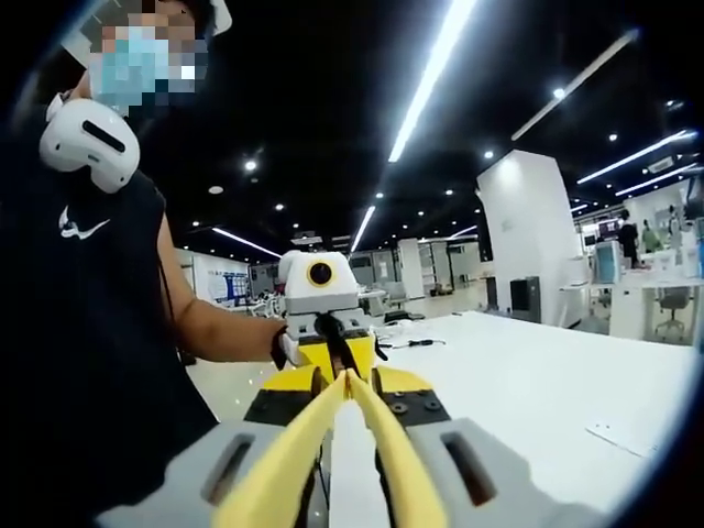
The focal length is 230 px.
**Which of the spot at pixel (505, 322) and the spot at pixel (419, 173) is at the front, depth-wise?**
the spot at pixel (505, 322)

**Which of the spot at pixel (232, 261) and the spot at pixel (504, 102) is at the front, depth-wise?**
the spot at pixel (504, 102)

**Which of the spot at pixel (468, 244) and the spot at pixel (458, 396) is at the front, depth-wise?**
the spot at pixel (458, 396)

